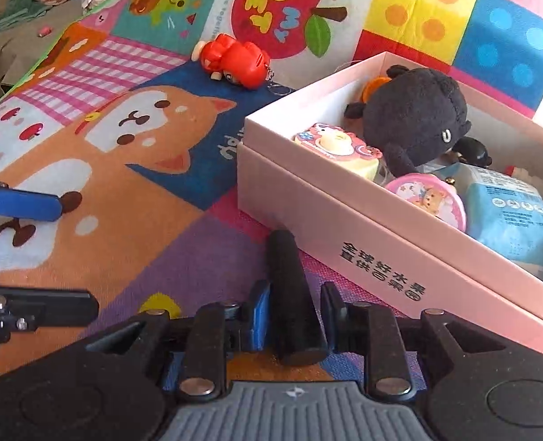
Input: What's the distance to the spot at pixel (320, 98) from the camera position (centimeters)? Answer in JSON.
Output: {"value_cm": 21.7}
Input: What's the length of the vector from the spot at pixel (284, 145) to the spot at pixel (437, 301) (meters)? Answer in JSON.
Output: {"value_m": 0.108}
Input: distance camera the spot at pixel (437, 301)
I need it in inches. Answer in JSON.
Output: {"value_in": 5.7}
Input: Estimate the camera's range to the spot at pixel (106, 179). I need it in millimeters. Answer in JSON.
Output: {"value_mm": 232}
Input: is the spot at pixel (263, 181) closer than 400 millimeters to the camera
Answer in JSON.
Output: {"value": true}
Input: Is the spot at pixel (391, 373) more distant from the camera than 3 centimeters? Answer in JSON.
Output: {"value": true}
